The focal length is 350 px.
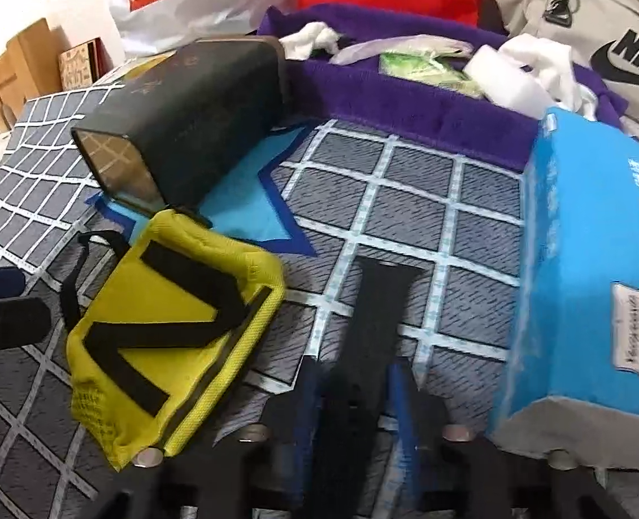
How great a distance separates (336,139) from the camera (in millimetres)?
208

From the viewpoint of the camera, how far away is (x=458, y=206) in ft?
0.568

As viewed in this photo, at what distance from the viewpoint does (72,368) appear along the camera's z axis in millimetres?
106

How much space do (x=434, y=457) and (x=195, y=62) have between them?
218 mm

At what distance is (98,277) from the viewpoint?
161 millimetres

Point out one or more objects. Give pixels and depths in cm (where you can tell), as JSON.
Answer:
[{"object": "tissue pack", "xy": [618, 283], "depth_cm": 7.2}, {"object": "Nike bag", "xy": [625, 46]}]

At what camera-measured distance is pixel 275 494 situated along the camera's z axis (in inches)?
2.50

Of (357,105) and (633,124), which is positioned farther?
(633,124)

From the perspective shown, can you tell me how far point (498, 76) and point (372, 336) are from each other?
0.608 feet

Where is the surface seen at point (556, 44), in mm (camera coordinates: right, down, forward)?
(169, -165, 177)

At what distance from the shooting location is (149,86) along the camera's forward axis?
6.33 inches

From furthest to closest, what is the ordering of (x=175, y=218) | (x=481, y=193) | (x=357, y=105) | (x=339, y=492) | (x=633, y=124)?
1. (x=633, y=124)
2. (x=357, y=105)
3. (x=481, y=193)
4. (x=175, y=218)
5. (x=339, y=492)

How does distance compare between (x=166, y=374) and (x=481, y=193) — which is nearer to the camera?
(x=166, y=374)

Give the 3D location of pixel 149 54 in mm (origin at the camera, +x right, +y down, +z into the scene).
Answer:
(-254, -298, 399)

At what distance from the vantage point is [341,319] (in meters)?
0.136

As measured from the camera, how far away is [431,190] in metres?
0.181

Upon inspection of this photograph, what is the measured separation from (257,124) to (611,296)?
0.665ft

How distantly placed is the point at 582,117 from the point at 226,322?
0.633 feet
